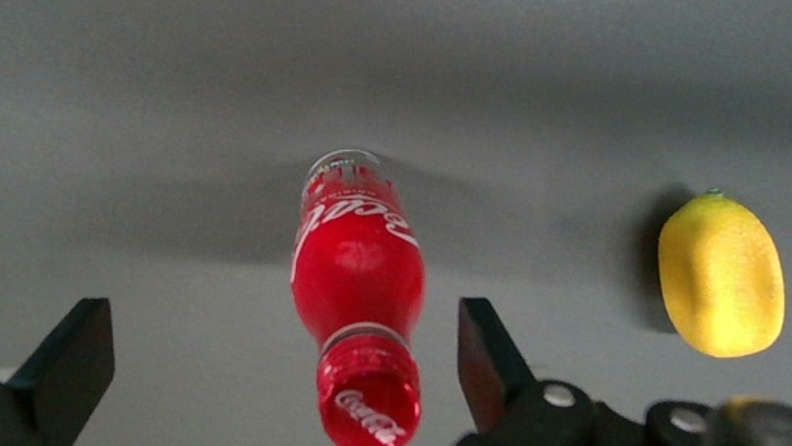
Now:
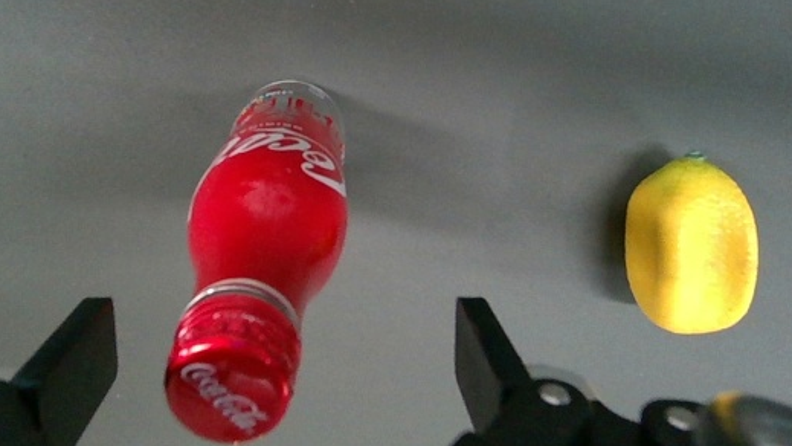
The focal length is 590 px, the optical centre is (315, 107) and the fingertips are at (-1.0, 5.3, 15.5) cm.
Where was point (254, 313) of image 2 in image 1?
[383, 348]
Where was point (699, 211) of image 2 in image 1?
[724, 242]
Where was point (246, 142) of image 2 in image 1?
[333, 209]
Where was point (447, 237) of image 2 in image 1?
[497, 281]
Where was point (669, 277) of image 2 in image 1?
[703, 304]
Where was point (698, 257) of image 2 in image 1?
[728, 284]
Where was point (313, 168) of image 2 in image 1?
[395, 228]
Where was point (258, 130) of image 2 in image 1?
[339, 198]
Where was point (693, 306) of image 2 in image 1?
[729, 330]
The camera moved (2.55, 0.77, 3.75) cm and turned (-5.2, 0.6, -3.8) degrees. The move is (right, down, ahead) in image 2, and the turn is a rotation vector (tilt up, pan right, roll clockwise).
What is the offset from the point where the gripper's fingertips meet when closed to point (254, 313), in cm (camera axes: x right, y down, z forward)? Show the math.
Match in image 1: (383, 348)
Lens distortion: small
Corrected for the turn = (383, 348) rotated by (5.2, -0.6, 3.8) degrees = (361, 291)
Shift in x = 361 − 254 = 107 px
Pixels from centre = 361 − 315 = 46 px
Depth = (focal length × move right − pixels from centre × move ahead) ÷ shift = (590 × 2.55 − 46 × 3.75) ÷ 107 = (1504.5 − 172.5) ÷ 107 = 1332 ÷ 107 = 12.4 cm
Right of the camera = (x − centre x) × depth ÷ focal length = (254 − 315) × 12.4 ÷ 590 = -1.3 cm
Down from the camera = (y − centre y) × depth ÷ focal length = (313 − 107) × 12.4 ÷ 590 = 4.3 cm
Offset = (right, down, depth) − fingertips = (-1.3, 4.3, 12.4) − (-1.0, 5.3, 15.5) = (-0.3, -1.0, -3.1) cm
If I closed now, would that point be between the fingertips? maybe
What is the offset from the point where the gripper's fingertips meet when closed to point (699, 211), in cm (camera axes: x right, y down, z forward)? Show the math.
Match in image 1: (724, 242)
Lens distortion: small
Corrected for the turn = (724, 242) rotated by (5.2, -0.6, 3.8) degrees = (700, 212)
Shift in x = 700 − 699 = 1 px, too small to triangulate
Depth by eye ≈ 25.4 cm
Right of the camera ≈ 16.8 cm
Down from the camera ≈ 4.5 cm
Offset = (right, down, depth) − fingertips = (16.8, 4.5, 25.4) − (-1.0, 5.3, 15.5) = (17.8, -0.8, 9.9) cm
If I closed now, would that point be between the fingertips? no
